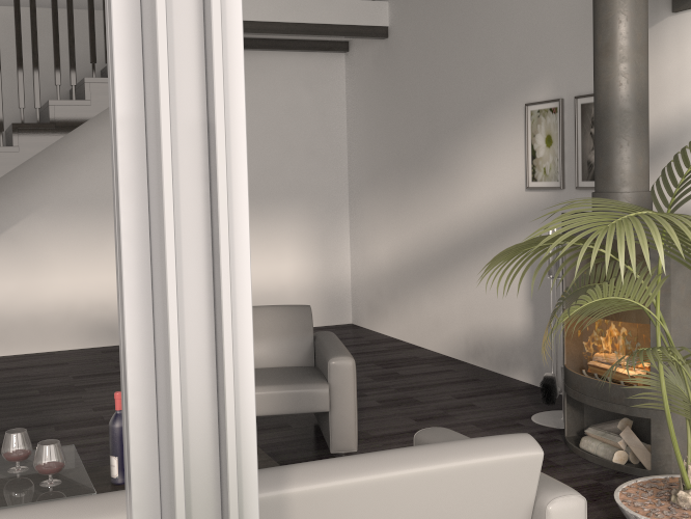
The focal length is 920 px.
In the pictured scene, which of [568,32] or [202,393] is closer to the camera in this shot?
[202,393]

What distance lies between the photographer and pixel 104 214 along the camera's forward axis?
26.9ft

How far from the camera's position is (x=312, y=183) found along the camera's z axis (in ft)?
29.4

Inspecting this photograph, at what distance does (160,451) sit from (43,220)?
669 centimetres

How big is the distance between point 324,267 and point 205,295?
24.2ft

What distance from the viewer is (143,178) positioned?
5.65 feet

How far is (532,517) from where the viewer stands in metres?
2.70

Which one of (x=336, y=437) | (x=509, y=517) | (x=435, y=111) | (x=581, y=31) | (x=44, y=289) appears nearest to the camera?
(x=509, y=517)

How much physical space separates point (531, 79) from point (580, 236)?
12.6 ft

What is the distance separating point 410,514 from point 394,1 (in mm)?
6175

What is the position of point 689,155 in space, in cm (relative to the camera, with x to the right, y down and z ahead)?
(183, -55, 490)

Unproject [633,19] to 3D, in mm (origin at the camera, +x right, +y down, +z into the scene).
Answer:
(1387, -1158, 4418)

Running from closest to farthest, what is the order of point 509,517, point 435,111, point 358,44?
point 509,517 < point 435,111 < point 358,44

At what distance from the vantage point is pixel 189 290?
1.69 metres

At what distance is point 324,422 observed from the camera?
5.03m

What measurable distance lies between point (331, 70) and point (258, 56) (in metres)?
0.75

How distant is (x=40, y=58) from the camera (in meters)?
7.90

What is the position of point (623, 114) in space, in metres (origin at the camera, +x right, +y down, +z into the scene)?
(1.35, -0.70, 4.46)

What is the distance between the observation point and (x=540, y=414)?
5573 millimetres

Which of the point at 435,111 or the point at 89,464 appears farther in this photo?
the point at 435,111

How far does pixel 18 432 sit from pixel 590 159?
12.0 feet

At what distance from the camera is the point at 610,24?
4446mm

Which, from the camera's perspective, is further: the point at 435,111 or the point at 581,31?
the point at 435,111
